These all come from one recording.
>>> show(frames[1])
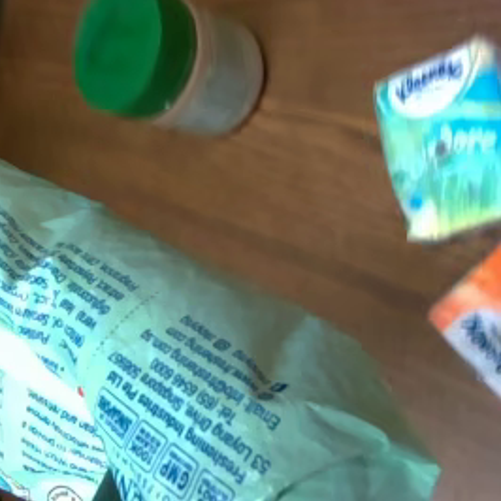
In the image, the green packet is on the left.
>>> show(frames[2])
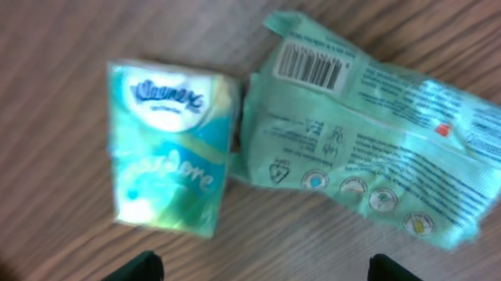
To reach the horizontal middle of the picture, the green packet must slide left.
